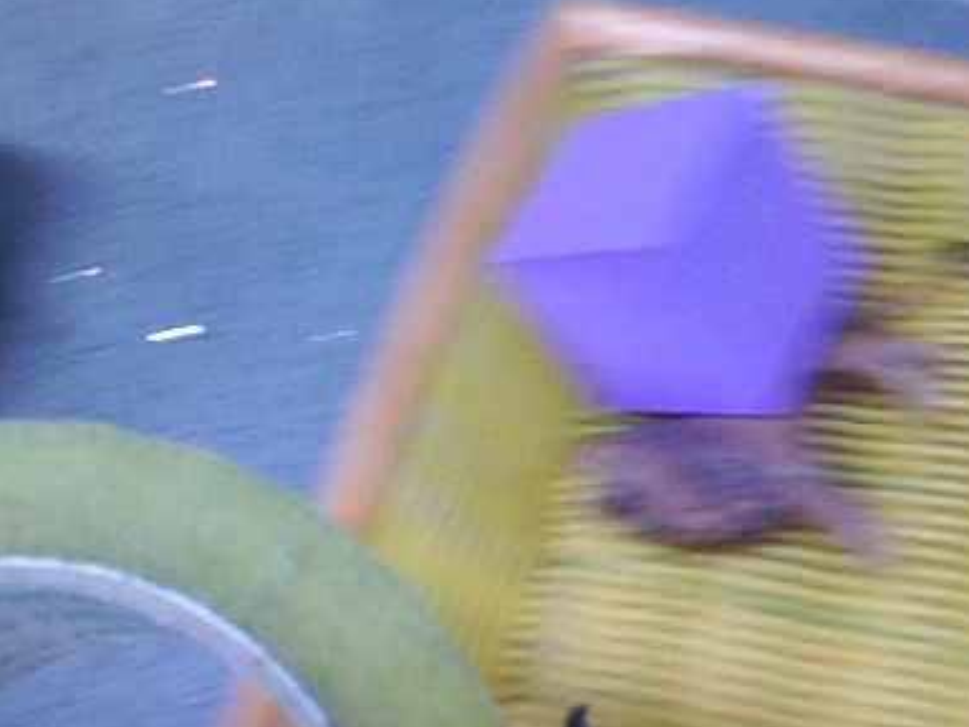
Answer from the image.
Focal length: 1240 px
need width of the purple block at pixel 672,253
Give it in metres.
0.079
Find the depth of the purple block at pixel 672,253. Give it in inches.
11.8
